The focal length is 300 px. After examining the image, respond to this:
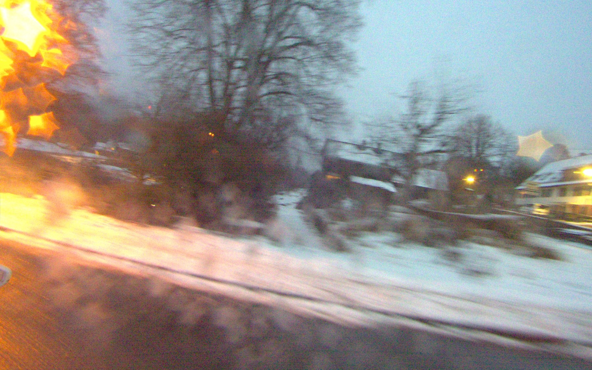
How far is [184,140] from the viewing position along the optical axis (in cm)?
756

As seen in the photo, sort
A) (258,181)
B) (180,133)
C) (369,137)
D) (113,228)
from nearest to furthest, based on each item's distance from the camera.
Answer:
(113,228), (180,133), (258,181), (369,137)

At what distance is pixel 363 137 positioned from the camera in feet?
53.0

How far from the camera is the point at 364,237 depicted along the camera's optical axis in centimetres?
884

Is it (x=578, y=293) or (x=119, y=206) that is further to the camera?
(x=119, y=206)

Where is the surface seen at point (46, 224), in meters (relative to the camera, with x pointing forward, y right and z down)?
(6.56, -5.40, 0.65)

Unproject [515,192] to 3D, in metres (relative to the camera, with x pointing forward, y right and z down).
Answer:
(60.39, 43.36, -0.19)

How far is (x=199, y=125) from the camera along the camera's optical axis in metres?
7.97

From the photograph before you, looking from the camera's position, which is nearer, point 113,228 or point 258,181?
point 113,228

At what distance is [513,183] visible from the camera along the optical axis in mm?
61708

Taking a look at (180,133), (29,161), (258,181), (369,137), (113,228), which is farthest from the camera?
(369,137)

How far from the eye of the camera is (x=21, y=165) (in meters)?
12.1

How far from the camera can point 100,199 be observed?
29.3 ft

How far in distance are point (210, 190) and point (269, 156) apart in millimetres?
1960

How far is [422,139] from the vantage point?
1570 cm

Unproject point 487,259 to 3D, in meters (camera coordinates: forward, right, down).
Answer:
(6.39, 3.99, 1.34)

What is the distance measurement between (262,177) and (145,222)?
10.7ft

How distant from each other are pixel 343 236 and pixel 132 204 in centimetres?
623

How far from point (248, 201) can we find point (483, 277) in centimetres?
555

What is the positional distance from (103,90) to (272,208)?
16.9 metres

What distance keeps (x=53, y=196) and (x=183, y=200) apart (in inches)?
192

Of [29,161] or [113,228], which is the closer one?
[113,228]

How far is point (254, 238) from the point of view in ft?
23.0
